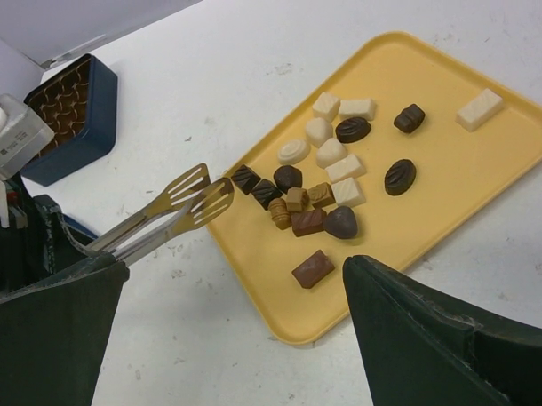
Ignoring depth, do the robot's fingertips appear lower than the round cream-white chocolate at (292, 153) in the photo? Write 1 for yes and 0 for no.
1.
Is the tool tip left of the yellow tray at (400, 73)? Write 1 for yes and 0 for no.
1
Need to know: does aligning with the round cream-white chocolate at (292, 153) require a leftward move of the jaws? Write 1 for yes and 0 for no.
0
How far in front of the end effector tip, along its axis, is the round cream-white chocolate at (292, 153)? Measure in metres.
0.244 m.
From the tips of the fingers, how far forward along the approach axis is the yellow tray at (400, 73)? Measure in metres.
0.295 m.
